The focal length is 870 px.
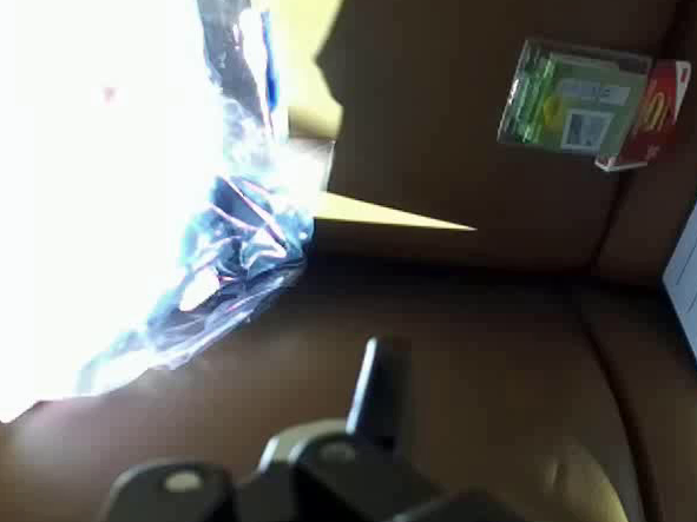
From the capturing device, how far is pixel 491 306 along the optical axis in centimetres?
84.3

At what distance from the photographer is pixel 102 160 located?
580 mm

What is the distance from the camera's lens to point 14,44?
50.7cm

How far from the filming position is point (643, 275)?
0.86m

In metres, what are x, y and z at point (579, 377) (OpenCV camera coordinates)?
(0.214, 0.109, 0.780)

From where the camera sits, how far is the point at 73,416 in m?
0.66

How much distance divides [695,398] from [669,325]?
0.328ft

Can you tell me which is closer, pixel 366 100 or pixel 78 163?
pixel 78 163

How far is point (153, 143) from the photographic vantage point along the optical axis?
0.61 metres

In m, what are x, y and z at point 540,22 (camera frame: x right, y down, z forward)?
(0.159, -0.197, 0.705)

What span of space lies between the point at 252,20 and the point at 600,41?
0.970 feet

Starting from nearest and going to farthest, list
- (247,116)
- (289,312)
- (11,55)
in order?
(11,55), (247,116), (289,312)

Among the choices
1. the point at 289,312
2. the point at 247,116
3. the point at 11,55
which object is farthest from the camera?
the point at 289,312

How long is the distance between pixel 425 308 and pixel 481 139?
0.579ft

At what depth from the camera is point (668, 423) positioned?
0.73 m

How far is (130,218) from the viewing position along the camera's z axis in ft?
2.00

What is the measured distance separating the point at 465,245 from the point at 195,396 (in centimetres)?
28.7

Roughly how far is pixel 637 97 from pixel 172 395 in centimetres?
45.3

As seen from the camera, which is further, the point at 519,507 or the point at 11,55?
the point at 519,507

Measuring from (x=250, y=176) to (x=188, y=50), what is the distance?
3.74 inches

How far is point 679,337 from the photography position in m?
0.82

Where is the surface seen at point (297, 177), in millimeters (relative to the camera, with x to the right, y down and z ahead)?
(-36, -62, 662)

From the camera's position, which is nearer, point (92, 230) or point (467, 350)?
point (92, 230)
